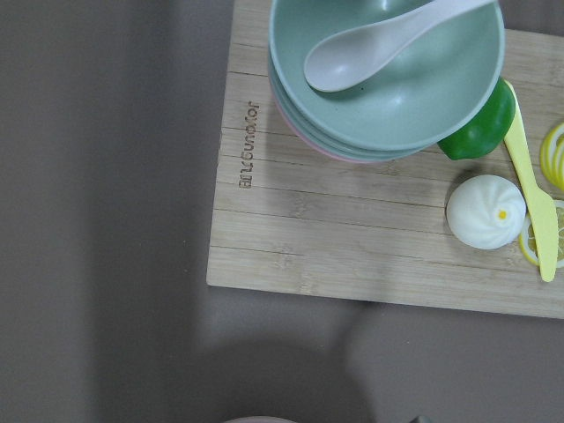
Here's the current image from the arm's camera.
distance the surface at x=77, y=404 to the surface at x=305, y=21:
0.362 metres
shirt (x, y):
Not visible
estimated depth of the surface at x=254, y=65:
0.328 metres
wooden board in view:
Yes
